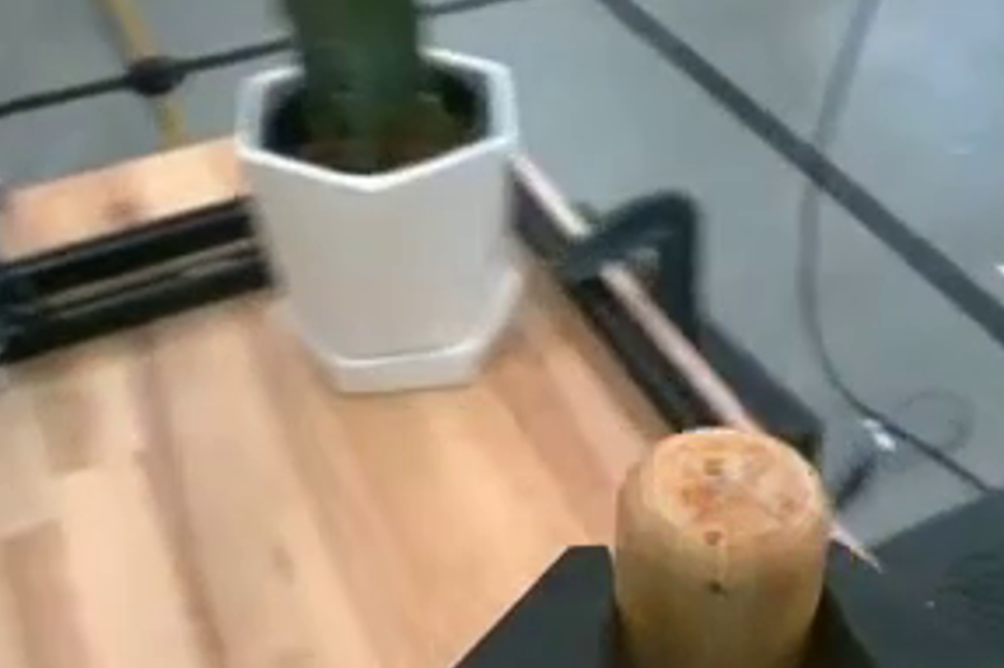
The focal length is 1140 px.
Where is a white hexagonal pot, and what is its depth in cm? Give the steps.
Pixel: (383, 239)
Edge pixels: (262, 238), (509, 209)
Apparent span = sqrt((509 - 262)**2 + (238 - 209)**2) = 249 px
Real span ~ 12.3 cm
Distance from the camera = focal length * real span / apparent span = 1140 * 12.3 / 249 = 56.3 cm
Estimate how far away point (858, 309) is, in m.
2.004
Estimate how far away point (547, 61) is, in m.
2.729
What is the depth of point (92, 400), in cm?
61.4
